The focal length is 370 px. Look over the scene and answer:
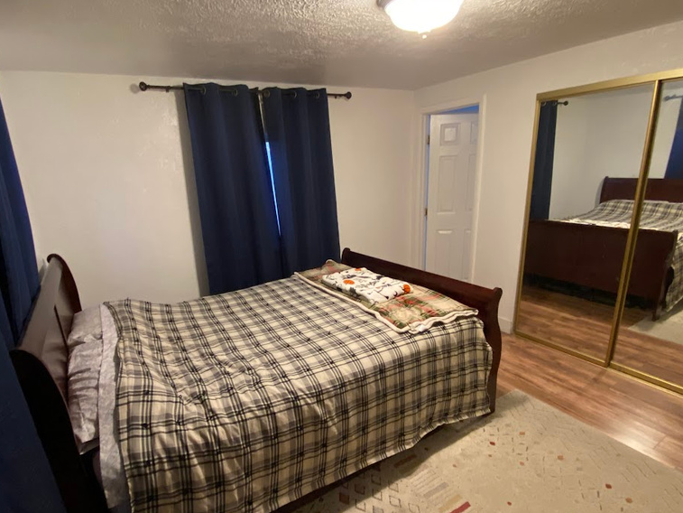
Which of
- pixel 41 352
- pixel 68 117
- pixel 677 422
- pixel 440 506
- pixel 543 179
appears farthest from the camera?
pixel 543 179

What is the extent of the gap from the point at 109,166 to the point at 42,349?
1897mm

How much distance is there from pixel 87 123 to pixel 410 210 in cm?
305

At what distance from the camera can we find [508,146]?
3.13 meters

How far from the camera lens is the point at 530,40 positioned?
2416 millimetres

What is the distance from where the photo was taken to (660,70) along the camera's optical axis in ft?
7.57

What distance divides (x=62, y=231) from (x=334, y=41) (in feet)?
7.32

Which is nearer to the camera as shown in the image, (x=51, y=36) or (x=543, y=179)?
(x=51, y=36)

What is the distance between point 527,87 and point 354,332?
92.4 inches

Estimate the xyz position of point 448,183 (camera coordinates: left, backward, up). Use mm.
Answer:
(-1136, -4057, 746)

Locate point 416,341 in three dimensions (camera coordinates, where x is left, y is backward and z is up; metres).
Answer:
(-0.38, -1.86, -0.44)

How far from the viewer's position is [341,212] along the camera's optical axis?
12.5 feet

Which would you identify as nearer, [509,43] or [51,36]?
[51,36]

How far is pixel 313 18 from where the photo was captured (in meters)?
1.88

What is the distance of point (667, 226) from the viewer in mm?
2472

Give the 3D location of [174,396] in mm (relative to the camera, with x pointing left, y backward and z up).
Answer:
(653, -1398, -554)

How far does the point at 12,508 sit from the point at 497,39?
3008mm

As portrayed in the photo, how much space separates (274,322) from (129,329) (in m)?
0.77

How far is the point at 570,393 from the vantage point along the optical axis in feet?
8.10

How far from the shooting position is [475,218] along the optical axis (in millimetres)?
3468

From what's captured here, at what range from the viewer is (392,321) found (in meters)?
2.00

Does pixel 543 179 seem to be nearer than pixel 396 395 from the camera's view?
No

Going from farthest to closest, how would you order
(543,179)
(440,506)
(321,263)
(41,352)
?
(321,263) → (543,179) → (440,506) → (41,352)
